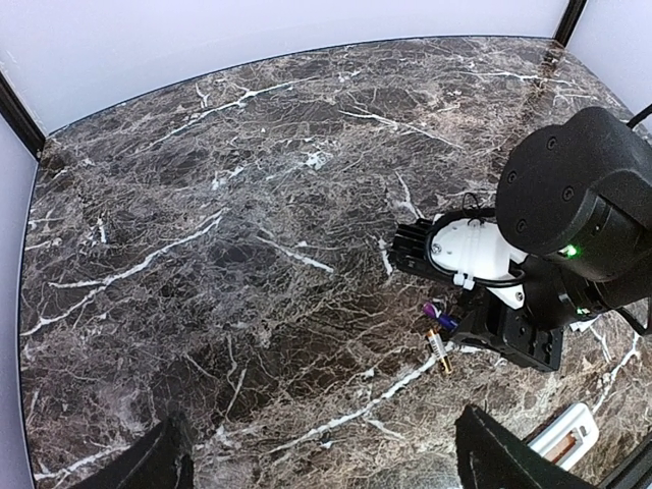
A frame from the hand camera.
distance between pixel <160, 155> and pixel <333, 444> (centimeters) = 38.5
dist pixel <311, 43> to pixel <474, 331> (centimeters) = 52.5
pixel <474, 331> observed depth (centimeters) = 22.4
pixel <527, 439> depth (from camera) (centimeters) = 24.6
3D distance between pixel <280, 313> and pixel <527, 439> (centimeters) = 26.2
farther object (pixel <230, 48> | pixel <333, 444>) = pixel <230, 48>
